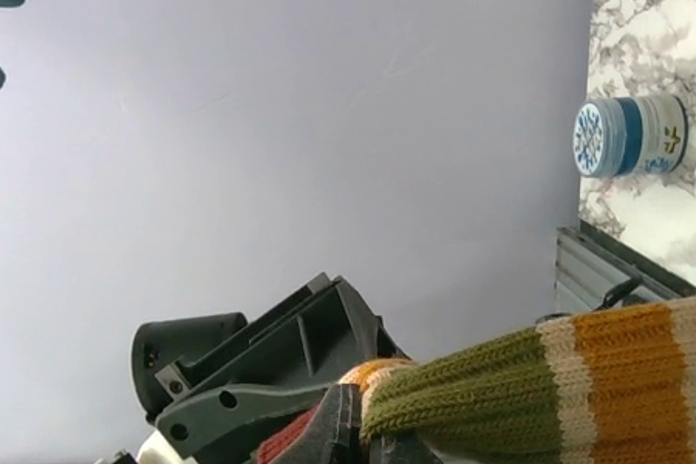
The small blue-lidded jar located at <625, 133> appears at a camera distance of 476 millimeters.
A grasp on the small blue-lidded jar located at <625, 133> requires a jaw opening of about 57 millimeters.
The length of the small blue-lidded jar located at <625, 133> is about 88 millimeters.
